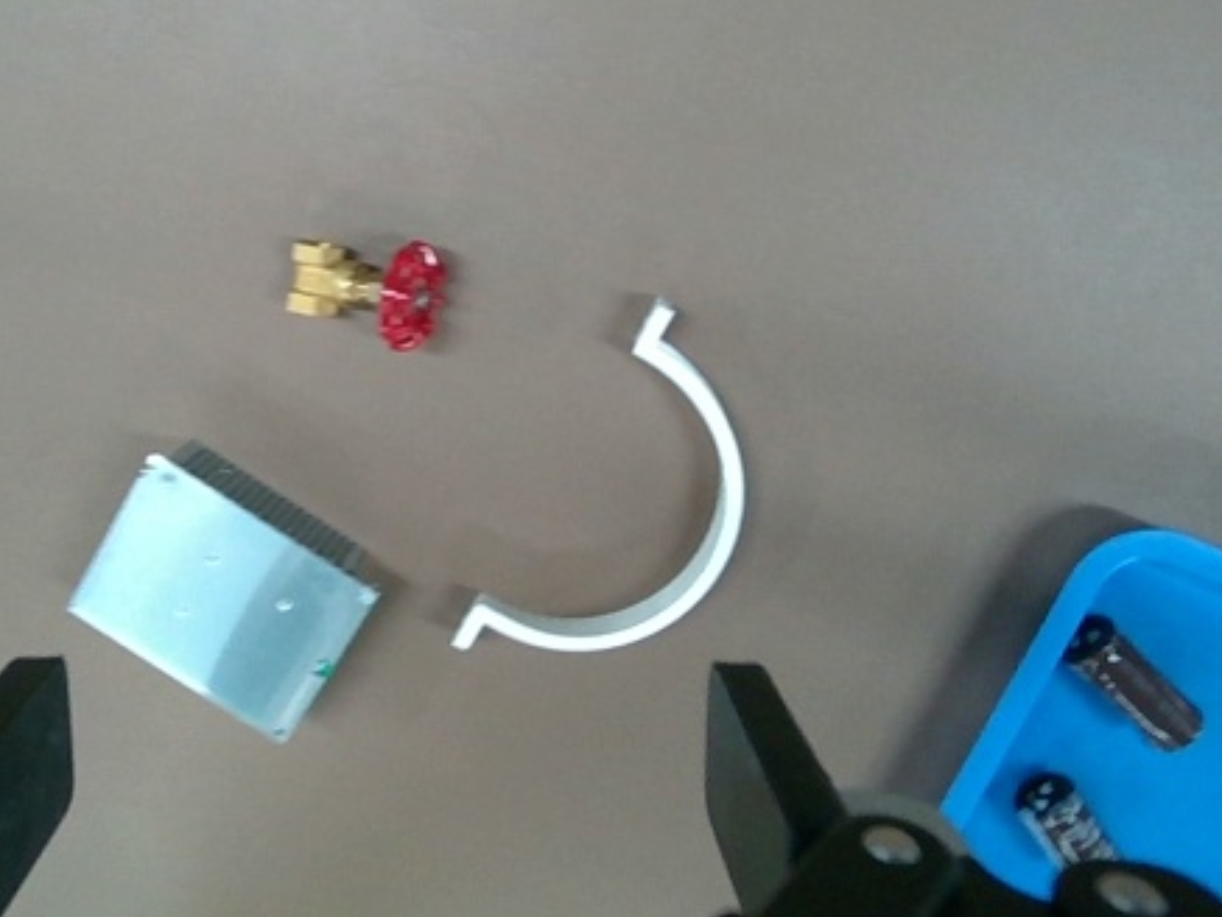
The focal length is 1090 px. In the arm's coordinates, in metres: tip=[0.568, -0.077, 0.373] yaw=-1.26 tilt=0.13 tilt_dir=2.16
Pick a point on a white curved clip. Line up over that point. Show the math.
White curved clip: at (636, 622)
Where the gripper would land: (528, 342)
Gap right in the picture ≈ 0.052 m
Gap up in the picture ≈ -0.135 m
Picture right, in the arm's axes = (cos(yaw), sin(yaw)) = (cos(-1.26), sin(-1.26)) = (0.306, -0.952)
Picture up, in the arm's axes = (-sin(yaw), cos(yaw)) = (0.952, 0.306)
Move = gap right × picture right + gap up × picture up = 0.052 × (0.306, -0.952) + (-0.135) × (0.952, 0.306) = (-0.113, -0.091) m
Goal = tip + move = (0.568, -0.077) + (-0.113, -0.091) = (0.455, -0.168) m
Length of the move = √((-0.113)² + (-0.091)²) = 0.145 m
Lined up before the move (within 0.02 m)? 0.145 ≥ 0.02, so no
